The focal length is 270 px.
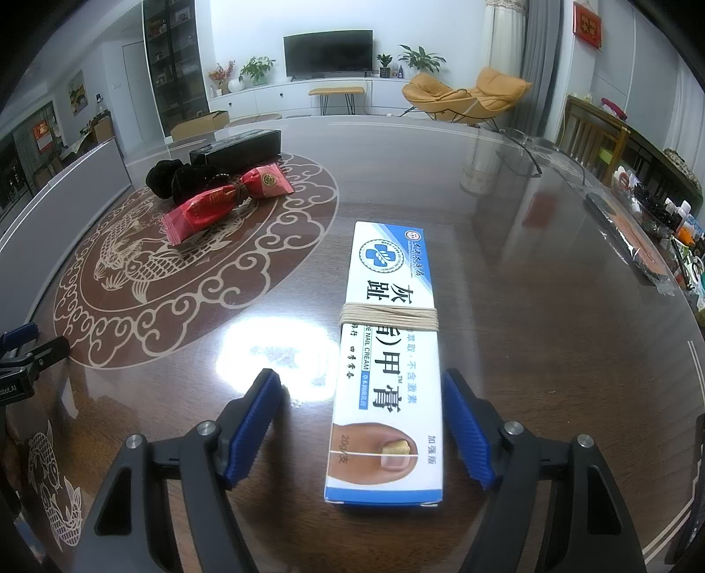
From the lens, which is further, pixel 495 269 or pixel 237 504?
pixel 495 269

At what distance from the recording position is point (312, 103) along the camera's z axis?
2136mm

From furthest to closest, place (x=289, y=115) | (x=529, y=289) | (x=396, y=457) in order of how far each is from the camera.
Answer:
(x=289, y=115), (x=529, y=289), (x=396, y=457)

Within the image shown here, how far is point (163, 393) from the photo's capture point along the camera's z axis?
0.115m

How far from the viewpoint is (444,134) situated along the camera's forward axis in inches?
14.03

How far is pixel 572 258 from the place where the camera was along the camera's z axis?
17.9 centimetres

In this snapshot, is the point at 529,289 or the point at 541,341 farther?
the point at 529,289

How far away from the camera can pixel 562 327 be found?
0.452 feet

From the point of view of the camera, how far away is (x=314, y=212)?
0.683ft

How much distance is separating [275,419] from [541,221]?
0.889 feet

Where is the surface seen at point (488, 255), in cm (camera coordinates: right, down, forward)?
(9.4, -3.4, 17.7)

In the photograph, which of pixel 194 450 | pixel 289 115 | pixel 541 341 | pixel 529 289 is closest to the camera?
pixel 194 450

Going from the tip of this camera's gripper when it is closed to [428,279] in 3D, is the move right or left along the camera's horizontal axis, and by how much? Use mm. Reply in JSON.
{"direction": "right", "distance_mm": 34}

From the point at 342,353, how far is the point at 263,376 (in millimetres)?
35

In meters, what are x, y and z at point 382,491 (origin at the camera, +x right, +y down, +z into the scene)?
(0.008, 0.063, 0.075)

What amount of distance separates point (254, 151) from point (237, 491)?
321 mm

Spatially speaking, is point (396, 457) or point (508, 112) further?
point (508, 112)

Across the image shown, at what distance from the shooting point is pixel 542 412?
10.7 centimetres

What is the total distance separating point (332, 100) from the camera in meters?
2.049

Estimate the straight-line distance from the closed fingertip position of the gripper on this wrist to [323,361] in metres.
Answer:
0.019

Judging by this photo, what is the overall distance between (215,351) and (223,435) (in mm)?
74

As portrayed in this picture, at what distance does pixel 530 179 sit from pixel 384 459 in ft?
1.170

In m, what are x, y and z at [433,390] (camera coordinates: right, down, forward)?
(0.029, 0.033, 0.096)

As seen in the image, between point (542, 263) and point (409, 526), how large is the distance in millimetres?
195

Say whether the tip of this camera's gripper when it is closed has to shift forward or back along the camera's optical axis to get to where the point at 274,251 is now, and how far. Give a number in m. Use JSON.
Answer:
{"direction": "forward", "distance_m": 0.051}

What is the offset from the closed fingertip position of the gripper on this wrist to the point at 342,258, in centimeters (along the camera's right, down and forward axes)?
(-1.1, -6.5, 4.5)

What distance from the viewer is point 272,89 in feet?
6.668
